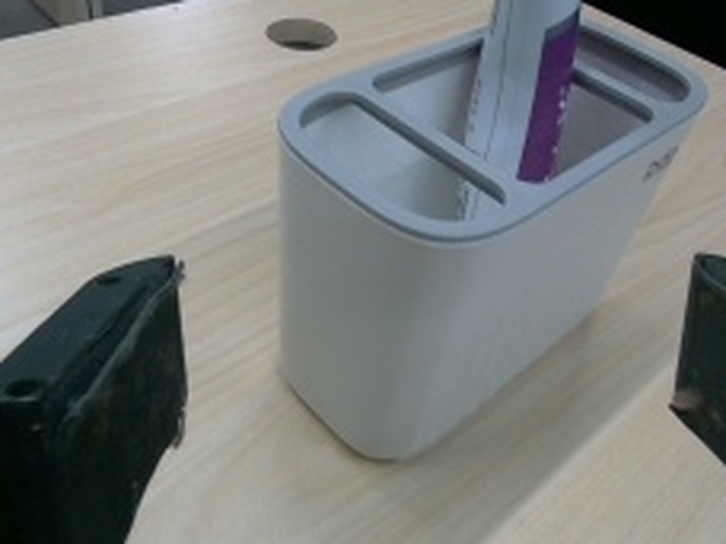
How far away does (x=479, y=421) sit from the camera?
25.9cm

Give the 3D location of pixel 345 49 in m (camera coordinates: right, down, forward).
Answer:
(-0.012, -0.153, 0.471)

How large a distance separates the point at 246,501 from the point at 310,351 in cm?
5.2

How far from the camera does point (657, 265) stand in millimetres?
337

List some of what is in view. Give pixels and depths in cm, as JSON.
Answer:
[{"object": "white-and-purple toothpaste tube", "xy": [533, 14], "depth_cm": 21.3}]

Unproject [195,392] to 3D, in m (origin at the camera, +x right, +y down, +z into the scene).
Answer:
(-0.060, 0.044, 0.253)

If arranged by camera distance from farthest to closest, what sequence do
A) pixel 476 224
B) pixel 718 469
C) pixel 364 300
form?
pixel 718 469
pixel 364 300
pixel 476 224

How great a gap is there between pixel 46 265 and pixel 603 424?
0.236m

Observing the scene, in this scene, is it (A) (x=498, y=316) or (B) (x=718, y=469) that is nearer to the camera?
(A) (x=498, y=316)

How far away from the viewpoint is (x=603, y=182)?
0.196 m

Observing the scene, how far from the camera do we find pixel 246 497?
0.743 feet

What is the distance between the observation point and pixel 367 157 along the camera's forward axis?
231 millimetres

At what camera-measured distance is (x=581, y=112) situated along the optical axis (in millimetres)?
243

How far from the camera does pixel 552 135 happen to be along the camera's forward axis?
23.4 centimetres

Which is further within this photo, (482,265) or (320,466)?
(320,466)

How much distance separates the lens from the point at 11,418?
64mm

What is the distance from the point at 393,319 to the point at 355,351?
0.025m

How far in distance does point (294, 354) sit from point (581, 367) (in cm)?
12.3
